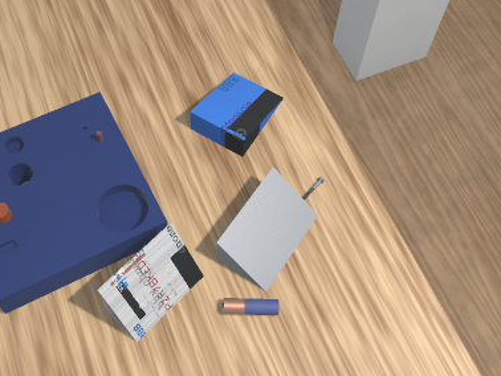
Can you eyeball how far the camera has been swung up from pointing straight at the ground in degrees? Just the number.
26
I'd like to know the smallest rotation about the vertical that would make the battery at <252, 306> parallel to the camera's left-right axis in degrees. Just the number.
0
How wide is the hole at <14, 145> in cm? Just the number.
1.9
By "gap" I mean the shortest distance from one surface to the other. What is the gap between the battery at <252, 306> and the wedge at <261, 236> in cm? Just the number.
1.1
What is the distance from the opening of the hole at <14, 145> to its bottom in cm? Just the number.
1.0
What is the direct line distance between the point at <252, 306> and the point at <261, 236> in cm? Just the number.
6.6
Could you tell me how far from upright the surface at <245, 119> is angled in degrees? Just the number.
68
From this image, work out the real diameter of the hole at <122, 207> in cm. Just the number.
4.9
